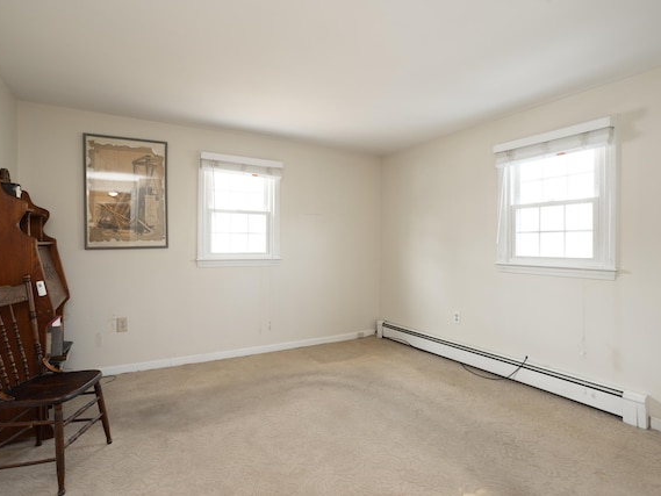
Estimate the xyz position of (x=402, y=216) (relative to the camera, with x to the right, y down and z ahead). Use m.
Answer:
(0.89, -0.39, 4.59)

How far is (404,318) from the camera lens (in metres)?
4.55

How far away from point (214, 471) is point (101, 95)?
2.87 m

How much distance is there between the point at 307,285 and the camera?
4383 mm

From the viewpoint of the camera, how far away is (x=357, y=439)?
2.27m

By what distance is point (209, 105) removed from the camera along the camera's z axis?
3.11 metres

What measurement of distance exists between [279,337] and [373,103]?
2.66 meters

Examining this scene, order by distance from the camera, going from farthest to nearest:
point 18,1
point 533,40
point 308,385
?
point 308,385 > point 533,40 > point 18,1

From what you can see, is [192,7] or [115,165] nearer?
[192,7]

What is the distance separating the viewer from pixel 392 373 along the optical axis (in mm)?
3458

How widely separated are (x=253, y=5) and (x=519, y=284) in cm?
300

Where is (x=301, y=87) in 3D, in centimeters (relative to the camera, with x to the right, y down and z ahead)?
(-23, -123, 279)

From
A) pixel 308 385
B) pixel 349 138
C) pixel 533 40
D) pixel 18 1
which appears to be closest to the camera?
pixel 18 1

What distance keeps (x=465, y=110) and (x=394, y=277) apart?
7.11 ft

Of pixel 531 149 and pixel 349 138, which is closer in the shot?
pixel 531 149

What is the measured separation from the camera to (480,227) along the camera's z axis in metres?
3.67

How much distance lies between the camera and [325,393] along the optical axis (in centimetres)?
298

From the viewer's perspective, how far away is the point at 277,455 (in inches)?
81.9

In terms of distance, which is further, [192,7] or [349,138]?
[349,138]

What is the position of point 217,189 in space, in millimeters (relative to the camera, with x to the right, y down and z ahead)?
(-1199, -616, 3828)

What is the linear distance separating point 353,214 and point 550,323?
2.47 m

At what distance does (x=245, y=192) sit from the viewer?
398 centimetres

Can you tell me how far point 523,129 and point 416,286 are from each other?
198 centimetres
